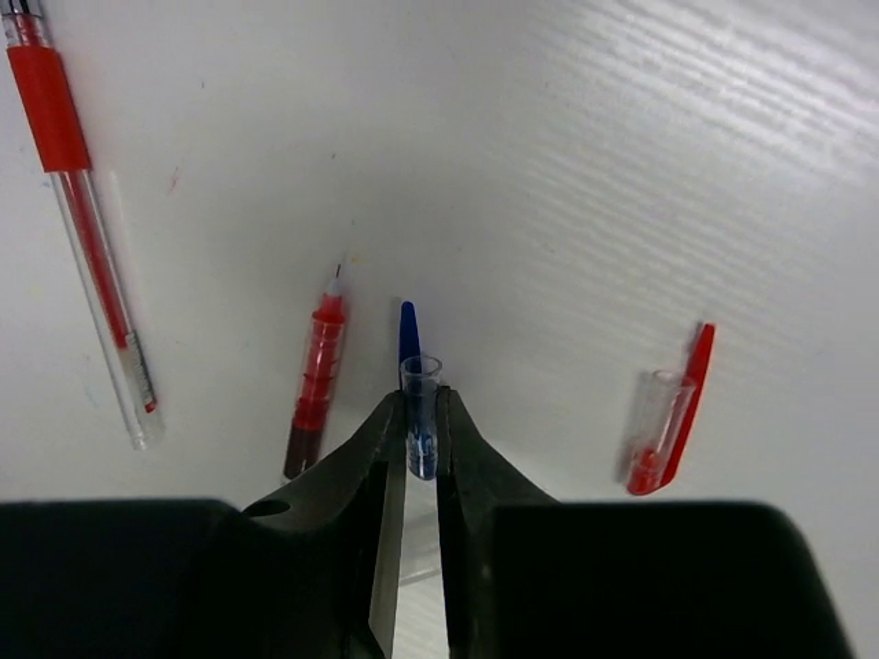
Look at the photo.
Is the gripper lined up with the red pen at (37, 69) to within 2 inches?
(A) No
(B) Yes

A

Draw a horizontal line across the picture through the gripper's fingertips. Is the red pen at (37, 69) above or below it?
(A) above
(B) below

A

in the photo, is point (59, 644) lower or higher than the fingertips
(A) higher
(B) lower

B

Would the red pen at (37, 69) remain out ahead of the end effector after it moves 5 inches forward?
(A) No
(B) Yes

A

